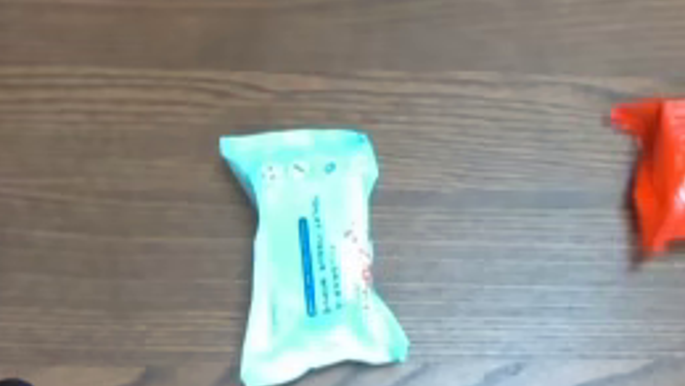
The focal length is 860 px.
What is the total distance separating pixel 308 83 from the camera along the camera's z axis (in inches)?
19.30

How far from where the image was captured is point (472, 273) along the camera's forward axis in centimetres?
45.1

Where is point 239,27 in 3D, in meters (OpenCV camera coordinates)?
(-0.057, -0.095, 0.503)

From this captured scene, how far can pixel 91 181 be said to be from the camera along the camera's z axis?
47.5cm

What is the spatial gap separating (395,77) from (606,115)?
0.12 meters

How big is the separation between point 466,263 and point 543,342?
0.186 feet

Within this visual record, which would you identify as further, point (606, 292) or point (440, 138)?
point (440, 138)

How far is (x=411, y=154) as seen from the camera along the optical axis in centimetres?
47.4

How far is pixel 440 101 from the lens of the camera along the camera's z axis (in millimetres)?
484

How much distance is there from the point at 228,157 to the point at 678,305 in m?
0.25

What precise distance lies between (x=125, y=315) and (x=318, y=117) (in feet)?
0.46

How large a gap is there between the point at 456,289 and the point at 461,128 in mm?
91

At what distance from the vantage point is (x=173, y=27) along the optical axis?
0.50m

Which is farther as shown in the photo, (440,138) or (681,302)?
(440,138)

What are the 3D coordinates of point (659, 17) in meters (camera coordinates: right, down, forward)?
(0.194, -0.107, 0.497)

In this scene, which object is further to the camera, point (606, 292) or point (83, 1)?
point (83, 1)

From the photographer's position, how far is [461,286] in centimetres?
44.9

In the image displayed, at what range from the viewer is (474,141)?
1.560 ft

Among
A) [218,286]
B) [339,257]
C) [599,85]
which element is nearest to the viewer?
[339,257]

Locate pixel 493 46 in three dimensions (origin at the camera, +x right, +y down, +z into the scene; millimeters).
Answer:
(89, -86, 495)

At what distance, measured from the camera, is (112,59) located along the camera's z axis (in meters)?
0.50

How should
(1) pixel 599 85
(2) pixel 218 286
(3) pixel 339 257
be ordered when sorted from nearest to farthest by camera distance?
(3) pixel 339 257
(2) pixel 218 286
(1) pixel 599 85

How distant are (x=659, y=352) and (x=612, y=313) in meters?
0.03
